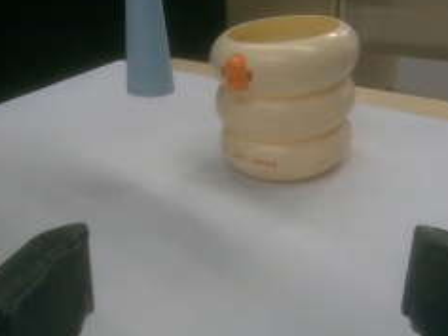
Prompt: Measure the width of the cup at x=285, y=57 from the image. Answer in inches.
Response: From the image, the width of the cup at x=285, y=57 is estimated at 3.8 inches.

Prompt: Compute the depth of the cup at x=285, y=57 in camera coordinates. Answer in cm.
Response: The cup at x=285, y=57 has a depth from the camera of 25.6 centimeters.

